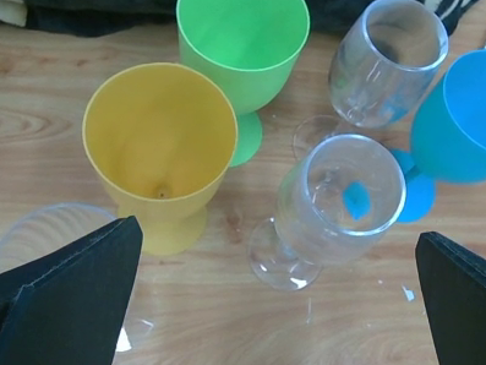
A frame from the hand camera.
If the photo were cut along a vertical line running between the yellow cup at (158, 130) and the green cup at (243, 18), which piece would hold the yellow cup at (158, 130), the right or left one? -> left
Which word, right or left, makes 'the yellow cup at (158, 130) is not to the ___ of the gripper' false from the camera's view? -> left
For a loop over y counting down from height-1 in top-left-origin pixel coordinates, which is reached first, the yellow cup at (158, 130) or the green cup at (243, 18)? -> the yellow cup
